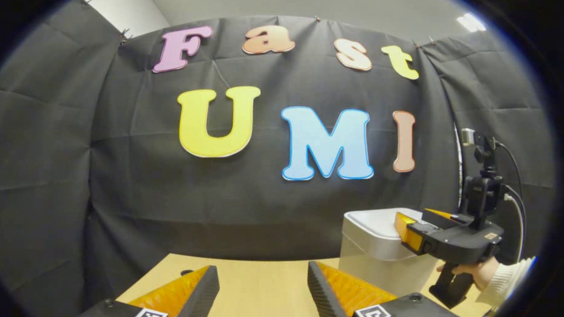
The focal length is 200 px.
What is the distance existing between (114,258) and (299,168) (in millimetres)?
1052

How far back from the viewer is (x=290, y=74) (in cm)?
80.5

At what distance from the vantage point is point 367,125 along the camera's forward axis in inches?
32.46

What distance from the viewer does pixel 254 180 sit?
29.43 inches

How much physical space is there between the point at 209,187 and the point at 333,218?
52.2 cm

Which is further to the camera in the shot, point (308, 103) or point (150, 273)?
point (308, 103)

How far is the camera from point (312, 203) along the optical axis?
30.04 inches

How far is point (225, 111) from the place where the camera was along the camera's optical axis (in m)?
0.767

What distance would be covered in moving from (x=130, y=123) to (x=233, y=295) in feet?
2.918

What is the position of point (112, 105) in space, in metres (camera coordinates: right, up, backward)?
(-0.809, 0.339, -0.676)

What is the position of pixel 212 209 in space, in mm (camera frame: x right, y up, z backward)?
(-272, -224, -713)

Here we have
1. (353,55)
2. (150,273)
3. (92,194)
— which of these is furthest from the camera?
(353,55)

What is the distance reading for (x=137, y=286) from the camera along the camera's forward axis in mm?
367

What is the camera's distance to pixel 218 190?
0.724m

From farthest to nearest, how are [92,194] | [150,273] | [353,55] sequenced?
[353,55], [92,194], [150,273]

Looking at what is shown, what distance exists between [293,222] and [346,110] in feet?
1.943

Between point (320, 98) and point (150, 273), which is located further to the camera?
point (320, 98)

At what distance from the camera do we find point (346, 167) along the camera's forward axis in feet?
2.542

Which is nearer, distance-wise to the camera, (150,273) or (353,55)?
(150,273)

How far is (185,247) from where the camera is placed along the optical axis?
683 mm

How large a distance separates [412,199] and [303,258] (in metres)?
0.647

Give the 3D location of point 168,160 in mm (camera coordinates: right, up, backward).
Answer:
(-453, 1, -700)

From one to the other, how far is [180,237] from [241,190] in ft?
1.174
